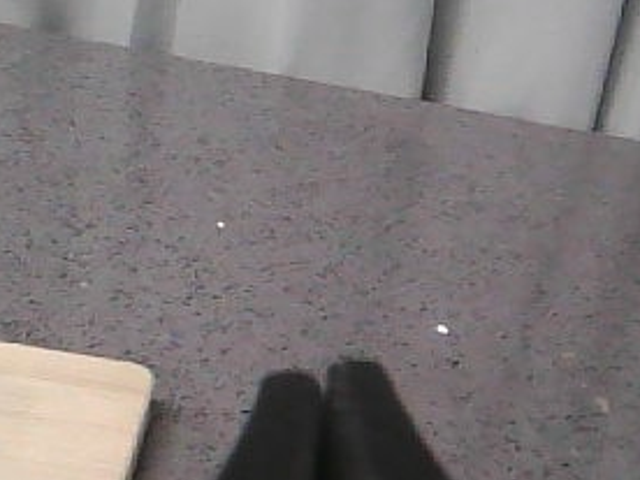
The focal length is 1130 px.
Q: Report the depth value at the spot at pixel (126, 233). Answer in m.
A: 0.516 meters
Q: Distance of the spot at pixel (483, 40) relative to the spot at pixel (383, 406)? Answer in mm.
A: 607 millimeters
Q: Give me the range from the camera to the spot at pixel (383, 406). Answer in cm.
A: 10.5 centimeters
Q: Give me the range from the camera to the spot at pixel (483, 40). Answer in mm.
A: 689 millimeters
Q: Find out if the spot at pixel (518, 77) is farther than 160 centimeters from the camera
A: No
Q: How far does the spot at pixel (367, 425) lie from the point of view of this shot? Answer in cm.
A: 10.1 centimeters
